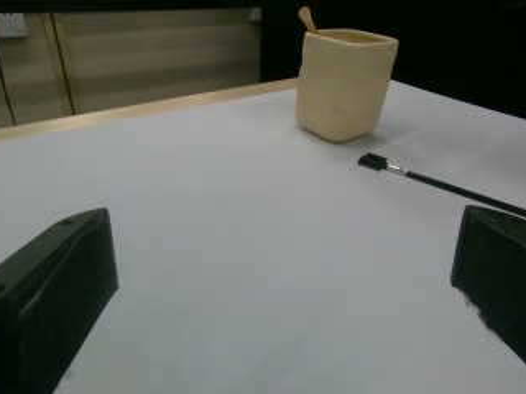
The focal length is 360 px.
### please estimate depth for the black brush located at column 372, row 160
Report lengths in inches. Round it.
Along the camera's viewing axis, the black brush located at column 372, row 160 is 15 inches out.

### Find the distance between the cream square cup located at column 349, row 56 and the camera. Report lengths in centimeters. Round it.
The range from the camera to the cream square cup located at column 349, row 56 is 36 centimeters.

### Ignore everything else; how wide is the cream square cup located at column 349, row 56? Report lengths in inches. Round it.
A grasp on the cream square cup located at column 349, row 56 requires a jaw opening of about 4 inches.

